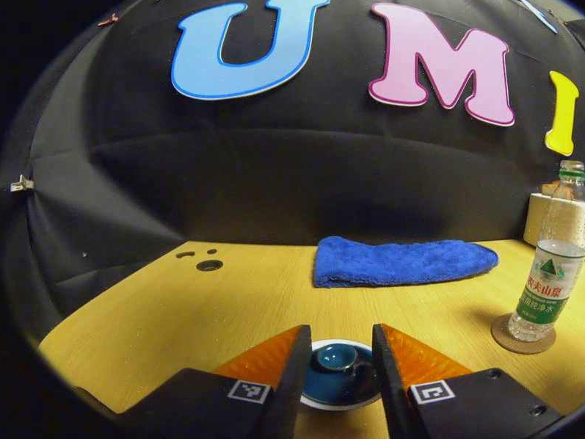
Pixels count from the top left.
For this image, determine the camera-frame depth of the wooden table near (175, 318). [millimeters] 256mm
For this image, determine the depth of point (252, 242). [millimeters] 552mm
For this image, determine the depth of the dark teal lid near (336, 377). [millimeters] 122mm
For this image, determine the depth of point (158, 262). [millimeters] 462mm
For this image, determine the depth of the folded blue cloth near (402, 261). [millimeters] 385mm
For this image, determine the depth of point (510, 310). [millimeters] 190mm
